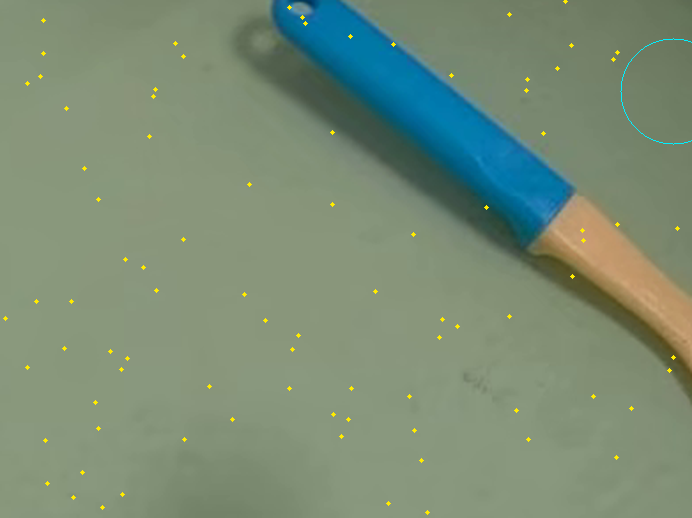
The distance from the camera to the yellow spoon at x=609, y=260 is 9.9 in.
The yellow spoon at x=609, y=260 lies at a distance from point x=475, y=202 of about 1.3 in.
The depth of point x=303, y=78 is 10.7 in.
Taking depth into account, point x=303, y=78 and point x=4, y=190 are 2.9 in apart.
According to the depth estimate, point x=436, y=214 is 10.4 in from the camera.
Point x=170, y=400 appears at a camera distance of 9.6 in.
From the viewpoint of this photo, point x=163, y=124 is 10.5 in away.
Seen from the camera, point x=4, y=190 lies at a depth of 10.2 in.
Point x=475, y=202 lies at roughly 10.4 in from the camera.
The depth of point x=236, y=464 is 9.5 in.
